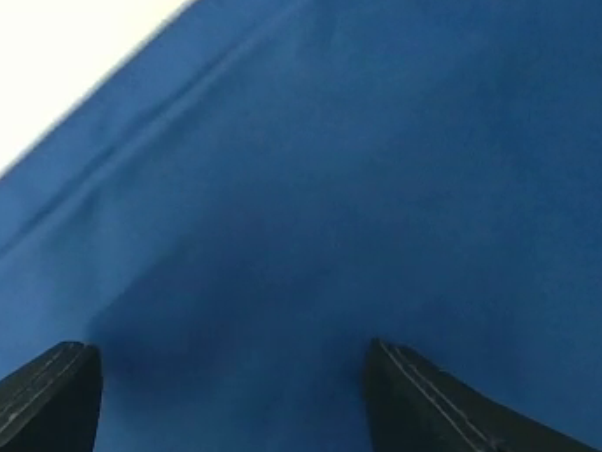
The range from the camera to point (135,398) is 6.0 in.
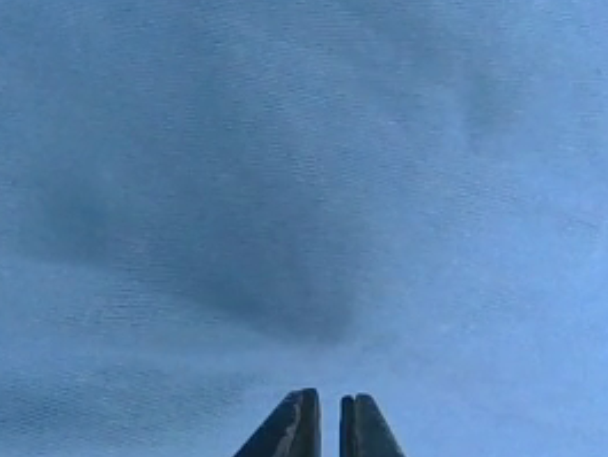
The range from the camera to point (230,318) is 6.4 in.
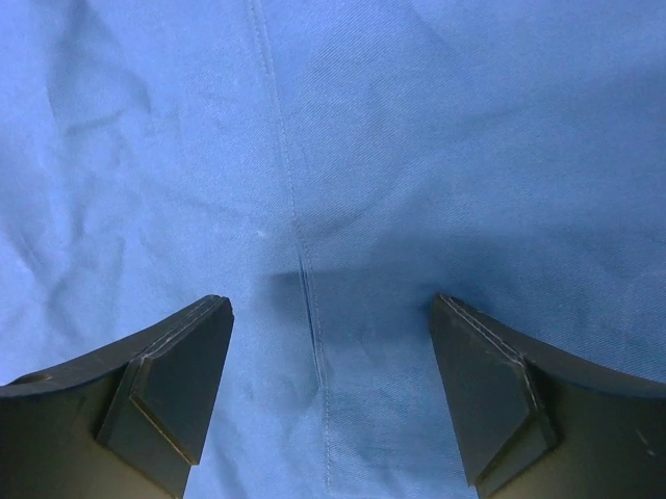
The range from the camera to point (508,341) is 3.8 in.
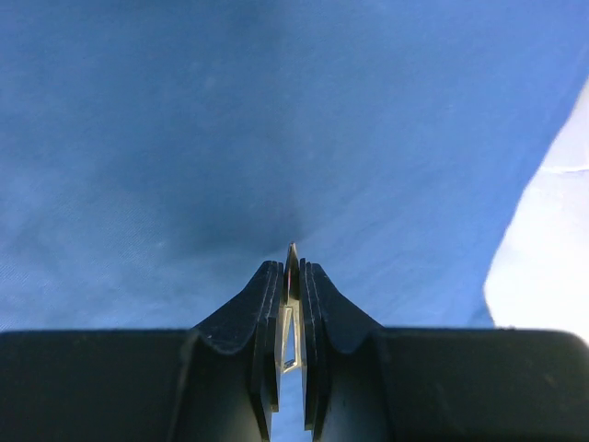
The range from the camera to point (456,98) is 6.2 in.
